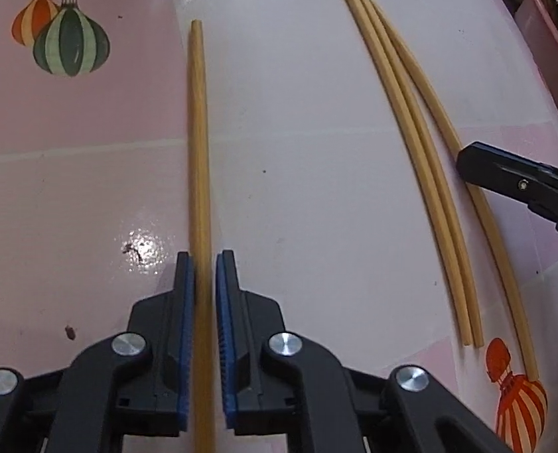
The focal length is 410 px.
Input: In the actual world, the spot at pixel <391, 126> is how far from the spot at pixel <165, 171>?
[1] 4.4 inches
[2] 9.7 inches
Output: 1
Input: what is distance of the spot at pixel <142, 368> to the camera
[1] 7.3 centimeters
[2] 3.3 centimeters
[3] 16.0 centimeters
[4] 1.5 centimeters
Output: 1
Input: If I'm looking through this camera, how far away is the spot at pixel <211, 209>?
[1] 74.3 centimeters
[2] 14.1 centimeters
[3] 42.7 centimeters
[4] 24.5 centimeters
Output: 2
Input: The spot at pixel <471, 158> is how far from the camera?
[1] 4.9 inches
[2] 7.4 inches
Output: 2
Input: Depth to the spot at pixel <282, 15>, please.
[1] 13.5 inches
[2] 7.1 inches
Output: 2
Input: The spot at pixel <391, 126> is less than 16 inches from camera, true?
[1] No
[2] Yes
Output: 2
